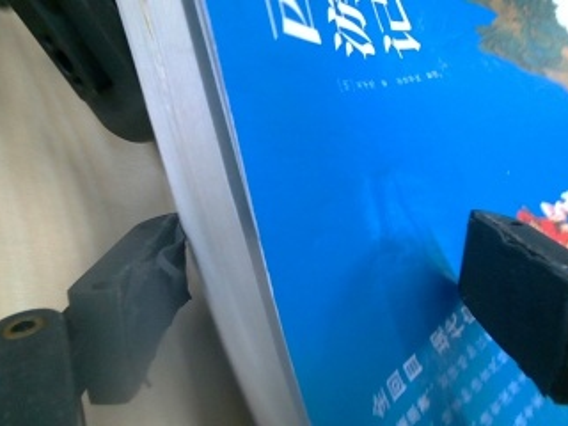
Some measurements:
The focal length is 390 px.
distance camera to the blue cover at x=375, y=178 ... 9.2 cm
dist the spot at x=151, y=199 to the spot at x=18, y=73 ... 7.1 cm
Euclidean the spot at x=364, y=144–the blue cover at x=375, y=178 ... 0.9 cm
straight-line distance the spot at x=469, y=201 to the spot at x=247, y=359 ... 7.2 cm
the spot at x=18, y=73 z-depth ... 14.1 cm
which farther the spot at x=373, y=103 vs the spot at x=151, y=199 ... The spot at x=151, y=199
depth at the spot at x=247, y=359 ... 7.6 cm
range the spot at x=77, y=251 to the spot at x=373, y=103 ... 9.6 cm
